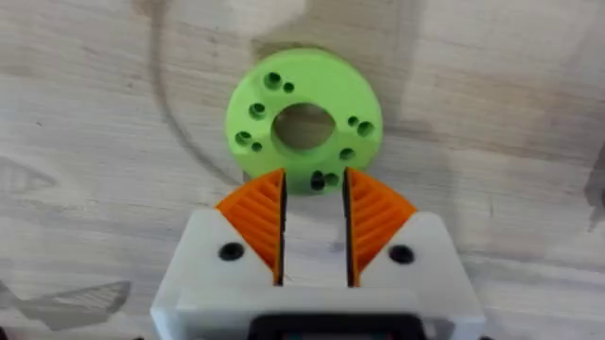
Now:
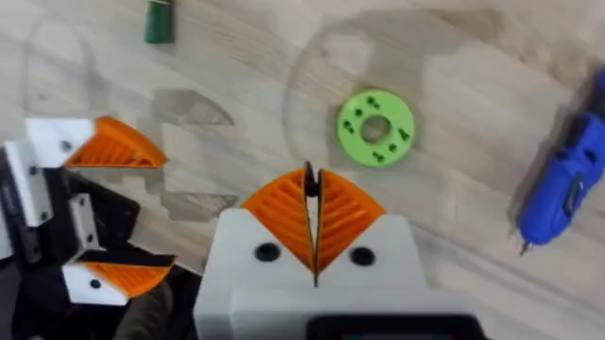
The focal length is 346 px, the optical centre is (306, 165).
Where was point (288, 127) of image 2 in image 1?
[148, 162]
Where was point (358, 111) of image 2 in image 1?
[258, 107]
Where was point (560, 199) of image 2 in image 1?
out of view
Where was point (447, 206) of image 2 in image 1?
[475, 209]
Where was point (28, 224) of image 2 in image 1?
out of view
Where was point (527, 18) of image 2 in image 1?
out of view
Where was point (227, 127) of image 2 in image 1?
[46, 191]
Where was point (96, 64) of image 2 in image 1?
out of view
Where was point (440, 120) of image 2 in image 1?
[428, 68]
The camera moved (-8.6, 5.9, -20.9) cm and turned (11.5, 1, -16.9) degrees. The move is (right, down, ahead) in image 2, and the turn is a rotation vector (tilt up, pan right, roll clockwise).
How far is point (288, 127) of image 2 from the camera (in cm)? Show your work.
In image 1: (148, 162)
Lens distortion: small
Without the rotation = (148, 162) rotated by (-11.5, -1, 16.9) degrees = (137, 184)
Parallax in x = 137 - 288 = -151 px
Pixels from centre = 137 - 306 = -169 px
Depth = (focal length × move right - pixels from centre × move ahead) / parallax = (346 × (-8.6) - (-169) × (-20.9)) / (-151) = (-2975.6 - 3532.1) / (-151) = -6507.7 / (-151) = 43.1 cm
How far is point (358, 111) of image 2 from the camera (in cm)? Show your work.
In image 1: (258, 107)
Lens distortion: small
Without the rotation = (258, 107) rotated by (-11.5, -1, 16.9) degrees = (261, 164)
Parallax in x = 261 - 358 = -97 px
Pixels from centre = 261 - 306 = -45 px
Depth = (focal length × move right - pixels from centre × move ahead) / parallax = (346 × (-8.6) - (-45) × (-20.9)) / (-97) = (-2975.6 - 940.5) / (-97) = -3916.1 / (-97) = 40.4 cm
